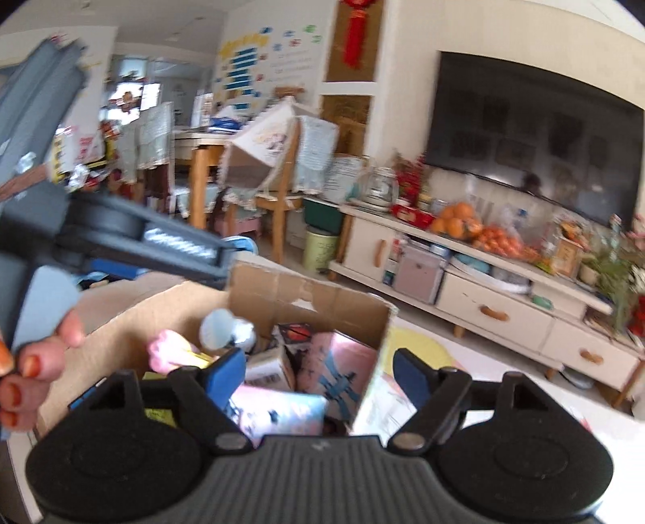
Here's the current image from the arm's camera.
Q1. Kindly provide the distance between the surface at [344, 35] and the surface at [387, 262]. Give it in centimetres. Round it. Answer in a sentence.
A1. The distance separating the surface at [344, 35] and the surface at [387, 262] is roughly 146 cm.

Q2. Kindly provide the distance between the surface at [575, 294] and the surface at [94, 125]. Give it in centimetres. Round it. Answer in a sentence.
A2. The distance separating the surface at [575, 294] and the surface at [94, 125] is roughly 363 cm.

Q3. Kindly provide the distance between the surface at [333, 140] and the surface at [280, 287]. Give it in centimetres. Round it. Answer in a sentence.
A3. The distance separating the surface at [333, 140] and the surface at [280, 287] is roughly 148 cm.

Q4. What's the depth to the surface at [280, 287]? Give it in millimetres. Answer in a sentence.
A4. The surface at [280, 287] lies at roughly 358 mm from the camera.

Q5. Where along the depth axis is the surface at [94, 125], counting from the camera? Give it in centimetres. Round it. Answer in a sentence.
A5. The surface at [94, 125] has a depth from the camera of 191 cm.

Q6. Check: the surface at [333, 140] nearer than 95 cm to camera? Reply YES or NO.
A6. NO

